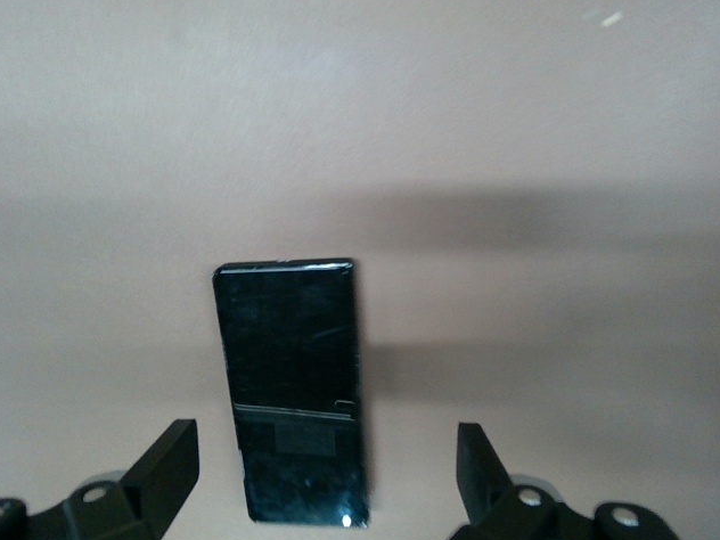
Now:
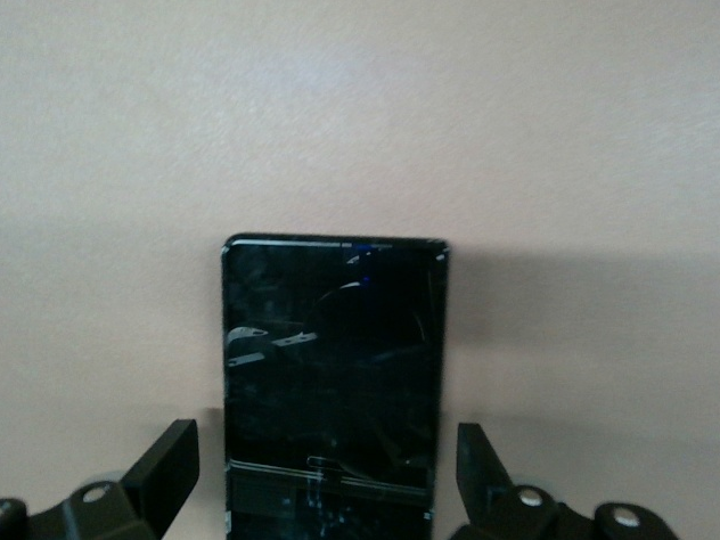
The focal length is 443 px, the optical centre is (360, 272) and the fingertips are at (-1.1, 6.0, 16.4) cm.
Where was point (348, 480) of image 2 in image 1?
[321, 414]
